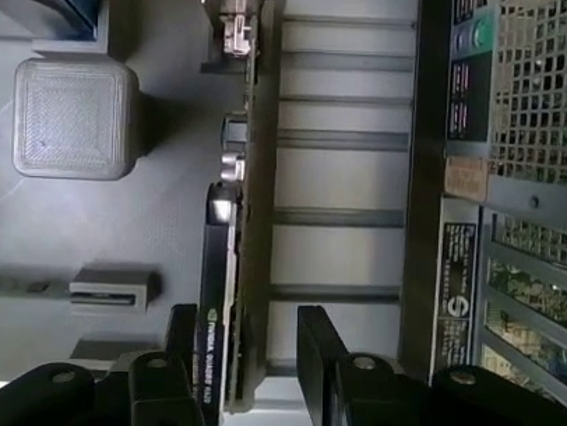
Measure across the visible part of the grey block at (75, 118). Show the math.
Actual size ≈ 2.9 cm
Edges: (73, 179), (78, 58)
Size in pixels = sqrt((78 - 73)^2 + (179 - 58)^2) = 121 px
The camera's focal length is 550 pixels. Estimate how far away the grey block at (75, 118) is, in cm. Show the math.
Distance = focal length * actual size / size in pixels = 550 * 2.9 / 121 = 13.2 cm
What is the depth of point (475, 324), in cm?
26.3
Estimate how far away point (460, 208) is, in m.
0.260
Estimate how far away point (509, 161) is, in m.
0.204
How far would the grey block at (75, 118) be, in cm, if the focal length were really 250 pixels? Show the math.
Distance = focal length * actual size / size in pixels = 250 * 2.9 / 121 = 6.0 cm
